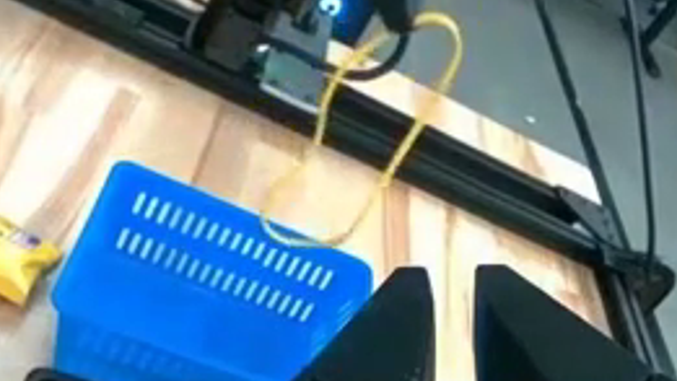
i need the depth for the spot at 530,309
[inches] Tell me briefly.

Approximately 3.5 inches.

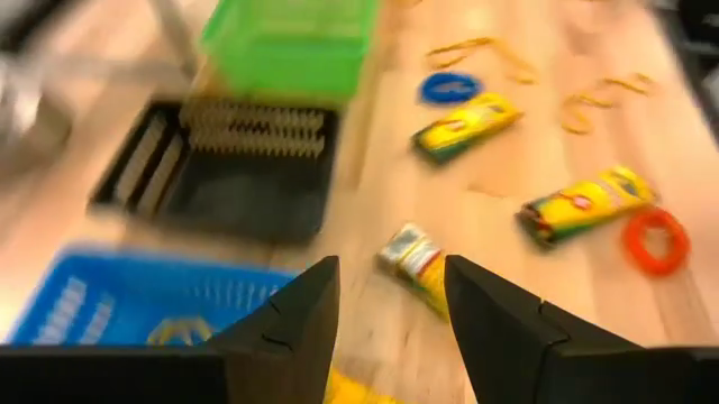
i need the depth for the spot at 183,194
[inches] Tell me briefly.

Approximately 11.7 inches.

